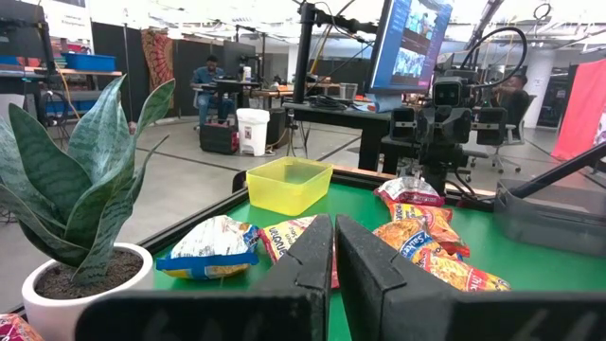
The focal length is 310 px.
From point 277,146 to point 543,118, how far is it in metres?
3.99

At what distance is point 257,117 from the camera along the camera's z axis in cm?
404.1

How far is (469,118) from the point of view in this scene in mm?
501

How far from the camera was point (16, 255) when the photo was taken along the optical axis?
1792 millimetres

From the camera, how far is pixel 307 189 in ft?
1.91

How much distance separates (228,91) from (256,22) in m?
1.39

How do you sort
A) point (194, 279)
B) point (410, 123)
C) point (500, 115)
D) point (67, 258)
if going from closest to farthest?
1. point (67, 258)
2. point (194, 279)
3. point (500, 115)
4. point (410, 123)

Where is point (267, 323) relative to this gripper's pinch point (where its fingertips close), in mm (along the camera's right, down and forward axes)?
(-15, -2, -74)

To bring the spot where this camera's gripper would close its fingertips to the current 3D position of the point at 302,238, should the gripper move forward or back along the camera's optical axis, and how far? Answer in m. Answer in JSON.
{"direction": "back", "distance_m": 0.026}

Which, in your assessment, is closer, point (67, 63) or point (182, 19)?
point (67, 63)

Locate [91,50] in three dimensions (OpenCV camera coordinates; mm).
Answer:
(-3198, -1831, 4526)

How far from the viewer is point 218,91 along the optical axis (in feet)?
14.70

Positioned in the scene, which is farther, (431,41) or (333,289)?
(431,41)

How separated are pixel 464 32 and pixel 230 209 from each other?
4.99 meters

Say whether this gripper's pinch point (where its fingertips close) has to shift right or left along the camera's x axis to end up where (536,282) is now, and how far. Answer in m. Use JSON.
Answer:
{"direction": "right", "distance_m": 0.313}

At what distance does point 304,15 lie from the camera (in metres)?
1.21

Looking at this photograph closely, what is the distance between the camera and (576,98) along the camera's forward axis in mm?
3917

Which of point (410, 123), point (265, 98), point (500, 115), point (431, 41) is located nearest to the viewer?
point (500, 115)

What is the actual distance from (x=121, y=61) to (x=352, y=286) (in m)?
6.00

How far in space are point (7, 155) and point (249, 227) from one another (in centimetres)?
29.3

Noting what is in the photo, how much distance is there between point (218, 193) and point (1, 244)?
4.881ft

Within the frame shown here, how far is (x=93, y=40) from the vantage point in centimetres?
451.8

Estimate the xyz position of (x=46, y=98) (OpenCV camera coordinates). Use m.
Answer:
(-2.383, -0.686, 2.793)

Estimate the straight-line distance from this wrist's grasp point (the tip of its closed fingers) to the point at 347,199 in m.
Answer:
0.58

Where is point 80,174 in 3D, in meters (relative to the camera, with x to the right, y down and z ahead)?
(-0.176, 0.001, 0.238)

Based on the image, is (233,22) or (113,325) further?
(233,22)

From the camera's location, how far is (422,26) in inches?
46.28
